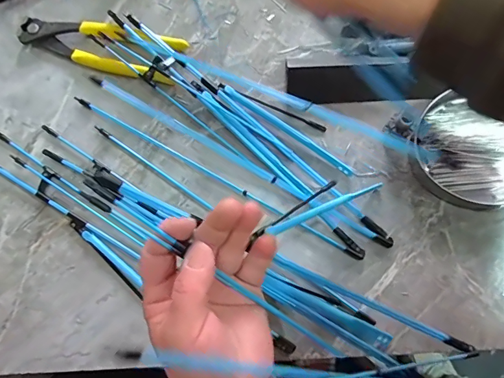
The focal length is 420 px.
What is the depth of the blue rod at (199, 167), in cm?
38.7
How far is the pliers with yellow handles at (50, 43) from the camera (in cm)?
41.1
